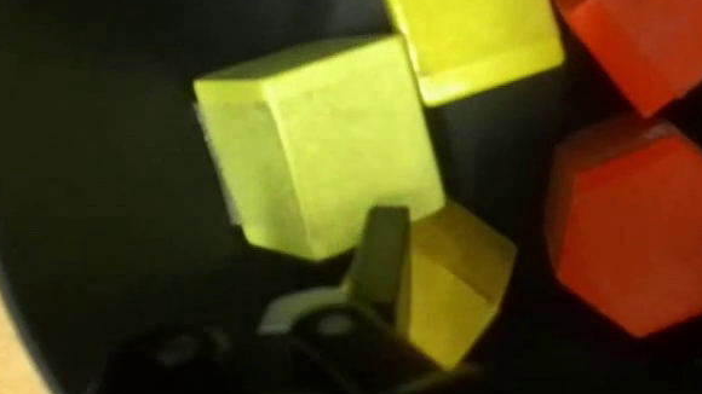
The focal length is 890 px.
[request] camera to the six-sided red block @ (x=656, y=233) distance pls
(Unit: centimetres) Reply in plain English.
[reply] Approximately 16.1 cm.
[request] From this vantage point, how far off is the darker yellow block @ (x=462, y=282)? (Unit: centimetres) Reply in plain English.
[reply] 16.8 cm, roughly.
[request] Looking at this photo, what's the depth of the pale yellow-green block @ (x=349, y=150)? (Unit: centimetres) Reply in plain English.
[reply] 16.2 cm or so.
